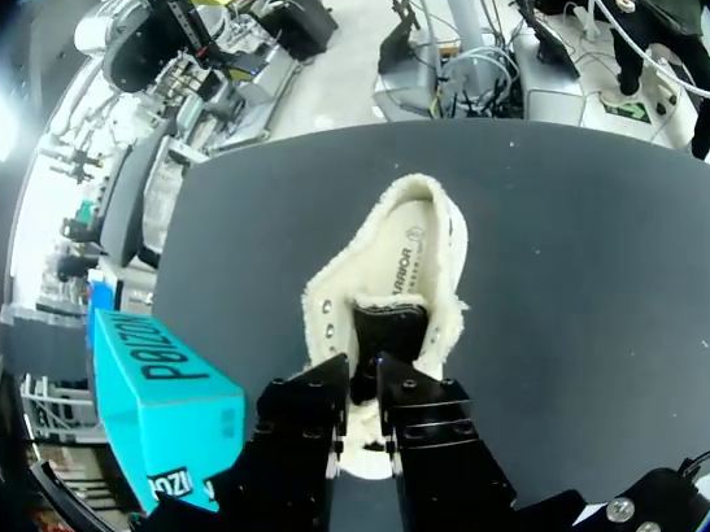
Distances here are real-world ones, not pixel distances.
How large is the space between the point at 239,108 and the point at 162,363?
6.905 ft

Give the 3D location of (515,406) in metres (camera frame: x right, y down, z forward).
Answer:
(0.134, 0.120, 0.180)

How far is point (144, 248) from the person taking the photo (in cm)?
94.5

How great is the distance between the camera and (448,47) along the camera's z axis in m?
0.865

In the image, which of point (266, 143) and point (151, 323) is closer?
point (266, 143)

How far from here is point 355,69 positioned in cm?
139.5

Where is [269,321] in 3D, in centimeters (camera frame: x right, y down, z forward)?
(-10.6, 6.8, 32.3)

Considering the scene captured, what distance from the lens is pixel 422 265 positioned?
21.6cm

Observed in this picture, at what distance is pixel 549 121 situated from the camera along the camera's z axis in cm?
69.8

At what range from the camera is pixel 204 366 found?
356 millimetres

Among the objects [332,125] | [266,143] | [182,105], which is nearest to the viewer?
[266,143]

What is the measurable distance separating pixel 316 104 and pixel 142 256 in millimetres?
1288

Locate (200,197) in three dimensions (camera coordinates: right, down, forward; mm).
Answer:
(-314, -136, 482)

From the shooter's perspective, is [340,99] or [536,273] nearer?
[536,273]

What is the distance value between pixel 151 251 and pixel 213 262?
88.1 centimetres

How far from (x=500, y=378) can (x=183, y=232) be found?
58.8cm

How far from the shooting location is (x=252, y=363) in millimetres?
326

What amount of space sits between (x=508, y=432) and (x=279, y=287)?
291 millimetres

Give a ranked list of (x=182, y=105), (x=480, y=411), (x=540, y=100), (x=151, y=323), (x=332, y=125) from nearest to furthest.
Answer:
1. (x=480, y=411)
2. (x=151, y=323)
3. (x=540, y=100)
4. (x=332, y=125)
5. (x=182, y=105)

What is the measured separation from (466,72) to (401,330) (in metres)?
1.058

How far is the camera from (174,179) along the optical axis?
2.212 m

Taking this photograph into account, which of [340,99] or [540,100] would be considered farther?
[340,99]

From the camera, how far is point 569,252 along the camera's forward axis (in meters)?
0.182
